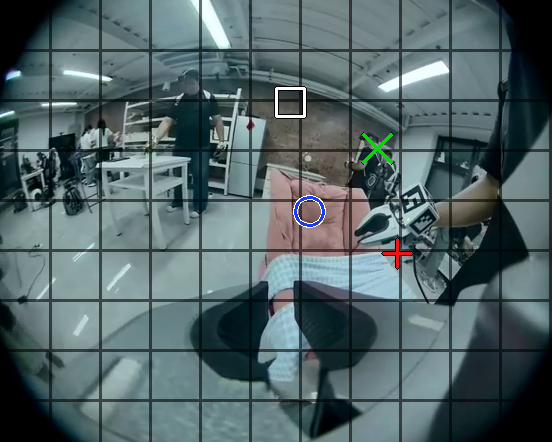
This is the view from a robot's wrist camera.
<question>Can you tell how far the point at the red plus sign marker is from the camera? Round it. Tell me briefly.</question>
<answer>Close to 1.8m.</answer>
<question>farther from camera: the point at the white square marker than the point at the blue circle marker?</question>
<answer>Yes</answer>
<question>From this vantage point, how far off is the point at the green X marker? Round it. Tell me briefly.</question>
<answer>1.4m from the camera.</answer>
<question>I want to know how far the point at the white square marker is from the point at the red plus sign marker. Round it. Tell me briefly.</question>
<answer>About 3.7m.</answer>
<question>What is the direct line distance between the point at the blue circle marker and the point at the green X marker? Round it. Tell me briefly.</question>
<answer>Looks like 1.6m.</answer>
